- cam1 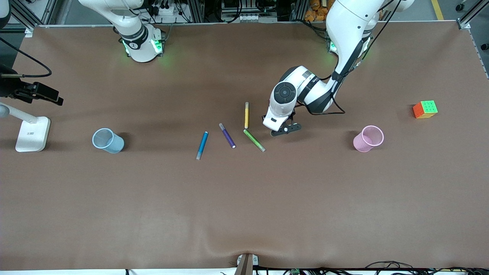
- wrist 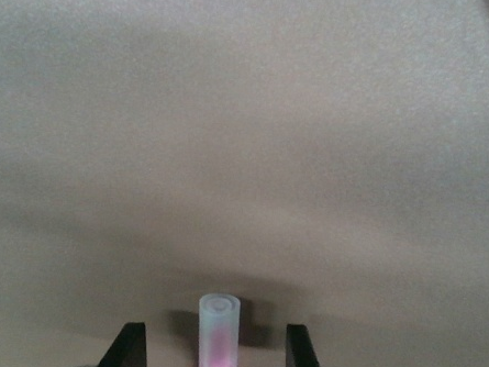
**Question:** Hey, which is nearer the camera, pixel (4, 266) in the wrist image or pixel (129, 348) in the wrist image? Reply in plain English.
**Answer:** Closer: pixel (129, 348) in the wrist image

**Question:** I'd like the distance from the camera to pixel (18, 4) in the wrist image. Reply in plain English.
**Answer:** Estimated at 13.9 centimeters.

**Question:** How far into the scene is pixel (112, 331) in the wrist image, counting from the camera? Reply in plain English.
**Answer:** I'd estimate 17.3 centimeters.

